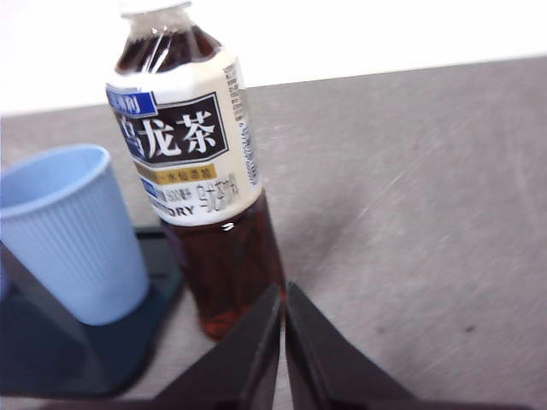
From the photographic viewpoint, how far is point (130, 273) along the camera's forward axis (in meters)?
0.271

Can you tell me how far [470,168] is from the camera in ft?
1.190

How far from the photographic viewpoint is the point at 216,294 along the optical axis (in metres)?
0.215

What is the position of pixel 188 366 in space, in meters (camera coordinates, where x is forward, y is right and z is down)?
(0.239, -0.057, 0.100)

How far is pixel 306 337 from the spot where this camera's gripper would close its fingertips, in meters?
0.037

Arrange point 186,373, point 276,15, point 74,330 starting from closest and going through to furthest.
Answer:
1. point 186,373
2. point 74,330
3. point 276,15

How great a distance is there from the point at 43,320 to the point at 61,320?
16 mm

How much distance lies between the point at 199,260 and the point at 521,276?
207mm

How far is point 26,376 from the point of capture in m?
0.246

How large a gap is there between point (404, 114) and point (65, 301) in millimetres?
413

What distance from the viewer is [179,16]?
0.148 meters

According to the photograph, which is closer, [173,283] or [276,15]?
[173,283]

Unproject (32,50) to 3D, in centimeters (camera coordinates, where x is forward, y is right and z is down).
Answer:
(70.7, -45.4, -28.1)

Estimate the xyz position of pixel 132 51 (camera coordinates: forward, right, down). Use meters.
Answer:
(0.158, -0.060, -0.062)

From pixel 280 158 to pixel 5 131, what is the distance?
1.820 ft

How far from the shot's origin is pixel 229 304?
0.219 meters

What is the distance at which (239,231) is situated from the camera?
0.184 m

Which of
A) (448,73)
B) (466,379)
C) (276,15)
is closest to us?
(466,379)

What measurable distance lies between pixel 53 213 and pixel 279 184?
22.3 centimetres

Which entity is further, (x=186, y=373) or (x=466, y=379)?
(x=466, y=379)

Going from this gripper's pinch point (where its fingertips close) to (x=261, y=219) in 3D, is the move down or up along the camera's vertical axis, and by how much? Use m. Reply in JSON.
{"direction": "up", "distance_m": 0.022}

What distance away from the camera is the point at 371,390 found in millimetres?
68

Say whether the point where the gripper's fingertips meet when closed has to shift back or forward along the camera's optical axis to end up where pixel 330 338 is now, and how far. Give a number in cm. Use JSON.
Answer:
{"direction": "back", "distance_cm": 3.7}

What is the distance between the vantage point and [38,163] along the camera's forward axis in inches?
10.74

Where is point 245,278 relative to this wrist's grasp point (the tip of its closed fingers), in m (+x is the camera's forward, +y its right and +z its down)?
(0.080, -0.019, 0.010)

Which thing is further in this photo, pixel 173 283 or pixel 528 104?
pixel 528 104

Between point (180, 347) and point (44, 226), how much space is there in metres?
0.111
